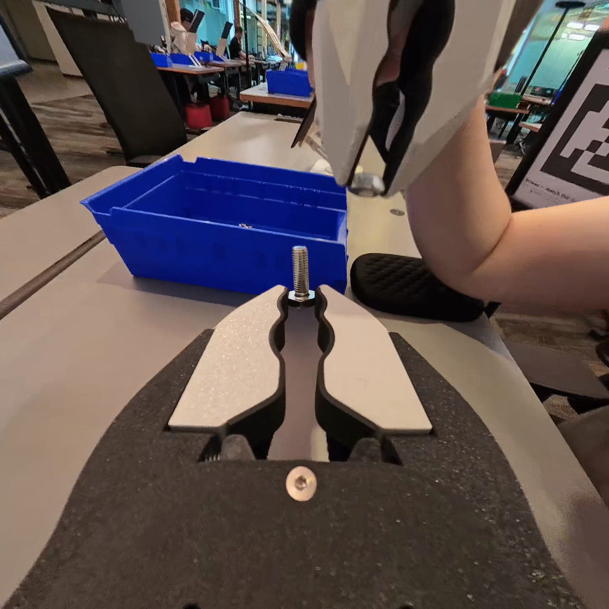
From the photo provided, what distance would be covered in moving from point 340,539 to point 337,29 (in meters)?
0.14

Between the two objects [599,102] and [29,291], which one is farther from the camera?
[599,102]

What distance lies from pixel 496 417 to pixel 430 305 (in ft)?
0.46

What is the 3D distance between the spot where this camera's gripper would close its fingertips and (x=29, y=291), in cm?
36.9

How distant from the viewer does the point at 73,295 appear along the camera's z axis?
0.31 metres

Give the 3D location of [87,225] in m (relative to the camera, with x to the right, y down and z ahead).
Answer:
(-0.359, -0.131, 0.423)

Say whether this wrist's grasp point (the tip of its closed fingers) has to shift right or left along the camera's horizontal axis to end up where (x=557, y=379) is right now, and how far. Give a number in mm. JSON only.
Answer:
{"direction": "right", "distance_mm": 426}

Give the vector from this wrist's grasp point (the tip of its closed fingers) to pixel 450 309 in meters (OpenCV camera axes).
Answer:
(0.192, 0.014, 0.189)

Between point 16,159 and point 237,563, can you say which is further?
point 16,159

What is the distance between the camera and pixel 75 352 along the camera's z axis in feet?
0.83

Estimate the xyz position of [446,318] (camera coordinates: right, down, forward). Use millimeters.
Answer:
(189, 19, 339)

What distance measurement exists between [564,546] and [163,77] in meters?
4.79

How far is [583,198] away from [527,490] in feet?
2.05

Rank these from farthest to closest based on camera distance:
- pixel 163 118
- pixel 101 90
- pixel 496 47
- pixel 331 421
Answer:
1. pixel 163 118
2. pixel 101 90
3. pixel 496 47
4. pixel 331 421

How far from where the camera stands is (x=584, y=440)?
1.006ft

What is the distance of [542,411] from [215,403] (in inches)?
13.24

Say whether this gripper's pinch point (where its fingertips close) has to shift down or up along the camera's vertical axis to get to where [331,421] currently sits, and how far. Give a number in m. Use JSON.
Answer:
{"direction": "down", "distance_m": 0.041}

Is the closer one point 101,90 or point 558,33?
point 101,90

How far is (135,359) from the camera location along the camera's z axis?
0.836ft

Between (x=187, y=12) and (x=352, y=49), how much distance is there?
580.2 cm

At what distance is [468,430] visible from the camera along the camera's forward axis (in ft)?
0.21

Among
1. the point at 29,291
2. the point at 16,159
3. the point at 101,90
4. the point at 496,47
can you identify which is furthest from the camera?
the point at 16,159

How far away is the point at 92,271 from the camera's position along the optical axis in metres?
0.34

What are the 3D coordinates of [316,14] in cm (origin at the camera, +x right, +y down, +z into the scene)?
(0.4, -9.9, 8.7)

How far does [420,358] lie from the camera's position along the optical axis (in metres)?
0.08

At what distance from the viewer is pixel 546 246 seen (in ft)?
0.85

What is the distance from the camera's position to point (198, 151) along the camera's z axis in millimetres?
884
